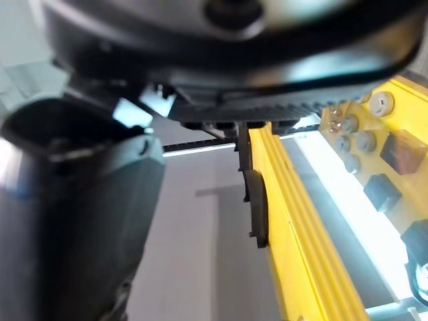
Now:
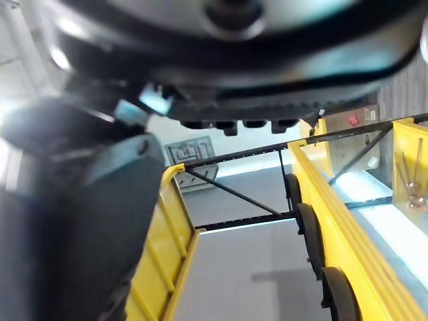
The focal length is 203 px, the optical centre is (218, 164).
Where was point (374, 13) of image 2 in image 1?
on the gripper
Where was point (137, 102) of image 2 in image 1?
on the gripper
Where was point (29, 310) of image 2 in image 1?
on the gripper
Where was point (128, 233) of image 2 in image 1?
on the gripper
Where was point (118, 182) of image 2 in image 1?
on the gripper
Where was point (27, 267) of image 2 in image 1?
on the gripper
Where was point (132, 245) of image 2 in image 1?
on the gripper
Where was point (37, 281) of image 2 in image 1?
on the gripper
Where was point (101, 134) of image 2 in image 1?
on the gripper
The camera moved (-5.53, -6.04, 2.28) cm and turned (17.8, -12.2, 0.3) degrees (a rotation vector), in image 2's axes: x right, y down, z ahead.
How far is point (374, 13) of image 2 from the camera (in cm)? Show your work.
In image 1: it moves with the camera, so can't triangulate
Estimated depth ≈ 3.6 cm
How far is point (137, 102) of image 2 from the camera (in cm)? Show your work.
In image 1: it moves with the camera, so can't triangulate
Estimated depth ≈ 6.0 cm
